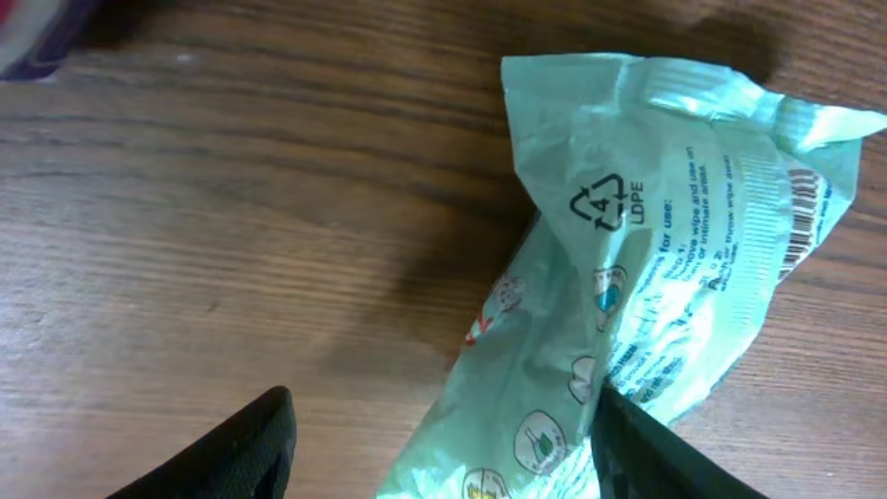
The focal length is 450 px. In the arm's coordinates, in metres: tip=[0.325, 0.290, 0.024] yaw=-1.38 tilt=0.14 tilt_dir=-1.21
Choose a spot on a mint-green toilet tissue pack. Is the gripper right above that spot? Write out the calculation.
Mint-green toilet tissue pack: pixel (688, 168)
Where the gripper would land: (434, 387)
Gap right in the image: about 0.044 m
Gap up in the image: about 0.052 m
Image right, in the arm's axes = (cos(yaw), sin(yaw)) = (cos(-1.38), sin(-1.38)) = (0.190, -0.982)
Image up, in the arm's axes = (-sin(yaw), cos(yaw)) = (0.982, 0.190)
Move = gap right * image right + gap up * image up = 0.044 * (0.190, -0.982) + 0.052 * (0.982, 0.190) = (0.059, -0.033) m
Goal = tip + move = (0.325, 0.290) + (0.059, -0.033) = (0.384, 0.257) m
Length of the move = sqrt(0.059^2 + (-0.033)^2) = 0.068 m
Lined up (within 0.02 m)? 0.068 >= 0.02, so no
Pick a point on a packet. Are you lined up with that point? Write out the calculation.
Packet: pixel (42, 22)
Where the gripper would land: (434, 387)
Gap right in the image: about -0.065 m
Gap up in the image: about 0.075 m
Image right, in the arm's axes = (cos(yaw), sin(yaw)) = (cos(-1.38), sin(-1.38)) = (0.190, -0.982)
Image up, in the arm's axes = (-sin(yaw), cos(yaw)) = (0.982, 0.190)
Move = gap right * image right + gap up * image up = -0.065 * (0.190, -0.982) + 0.075 * (0.982, 0.190) = (0.061, 0.078) m
Goal = tip + move = (0.325, 0.290) + (0.061, 0.078) = (0.386, 0.368) m
Length of the move = sqrt(0.061^2 + 0.078^2) = 0.099 m
Lined up (within 0.02 m)? 0.099 >= 0.02, so no
